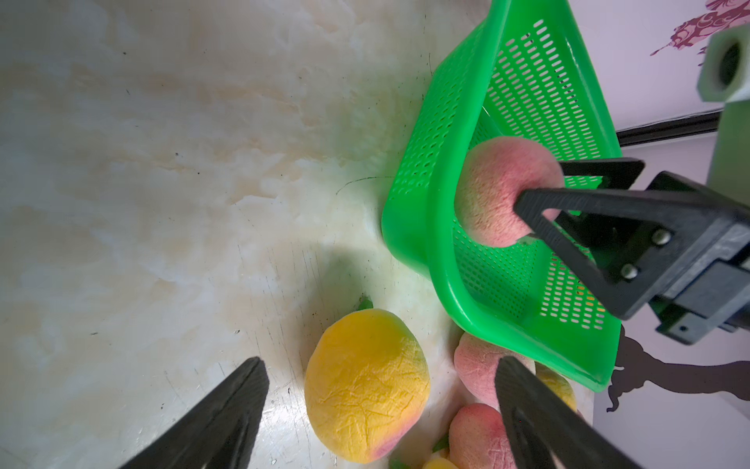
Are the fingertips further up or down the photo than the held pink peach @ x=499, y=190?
Down.
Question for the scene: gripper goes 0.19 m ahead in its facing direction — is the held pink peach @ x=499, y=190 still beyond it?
No.
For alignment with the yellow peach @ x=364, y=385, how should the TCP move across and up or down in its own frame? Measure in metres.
left: 0.006 / down: 0.042
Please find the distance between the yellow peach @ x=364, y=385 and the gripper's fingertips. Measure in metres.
0.048
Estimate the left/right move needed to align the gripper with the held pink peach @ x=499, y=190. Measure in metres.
right: 0.077
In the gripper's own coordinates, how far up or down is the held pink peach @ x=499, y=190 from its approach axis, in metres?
up: 0.032
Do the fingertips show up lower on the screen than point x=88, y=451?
No.
